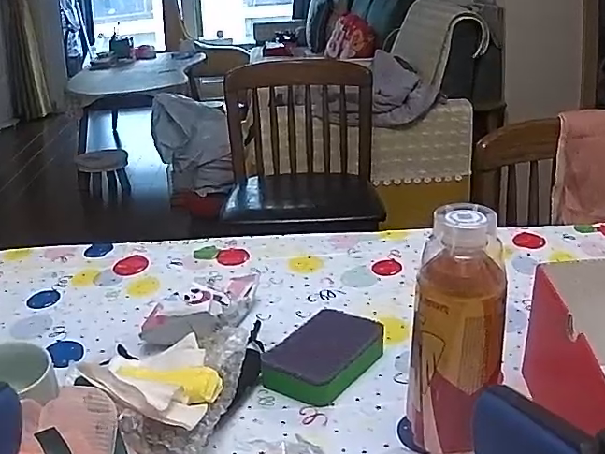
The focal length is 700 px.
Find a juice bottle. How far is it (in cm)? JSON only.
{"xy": [460, 284], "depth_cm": 43.4}
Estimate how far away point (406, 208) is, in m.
2.16
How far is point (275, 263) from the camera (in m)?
0.80
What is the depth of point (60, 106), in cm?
500.9
